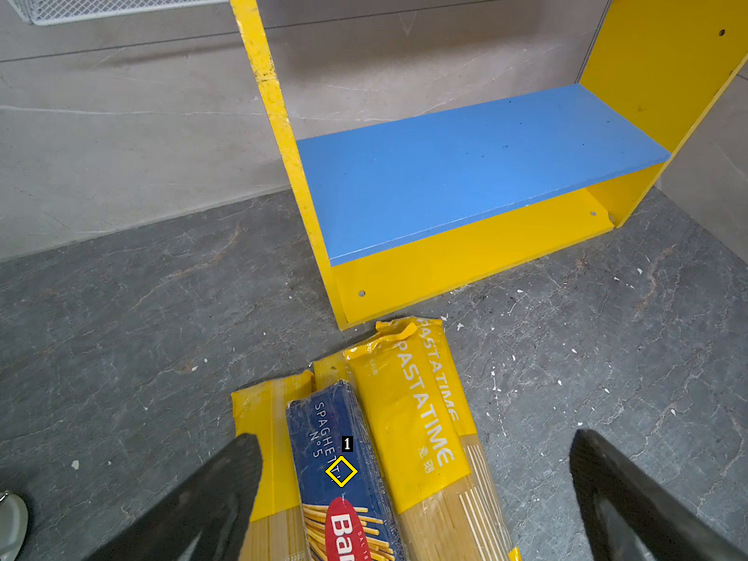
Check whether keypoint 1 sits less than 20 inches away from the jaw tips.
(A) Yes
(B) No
A

